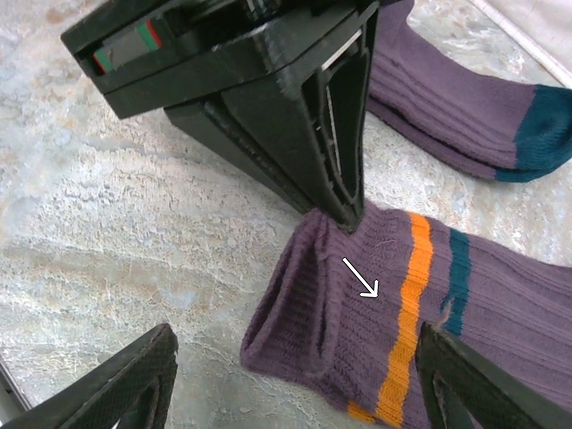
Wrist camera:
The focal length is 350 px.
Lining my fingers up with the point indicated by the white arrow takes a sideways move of 31 mm right.
